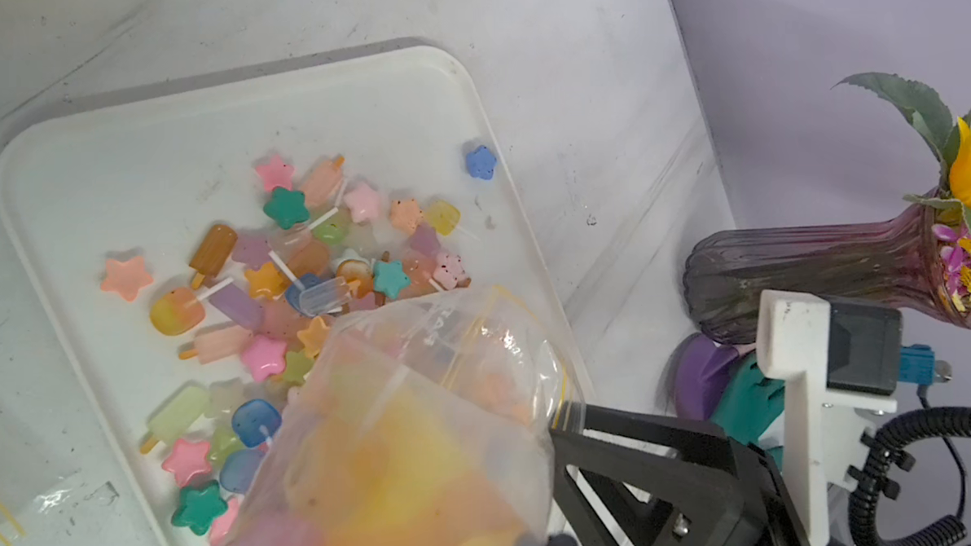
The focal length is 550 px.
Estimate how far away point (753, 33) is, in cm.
59.2
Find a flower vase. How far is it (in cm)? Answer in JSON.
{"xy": [881, 264], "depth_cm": 39.6}
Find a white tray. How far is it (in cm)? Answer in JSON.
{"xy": [120, 178], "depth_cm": 28.1}
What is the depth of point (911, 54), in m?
0.493
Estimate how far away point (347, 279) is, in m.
0.321
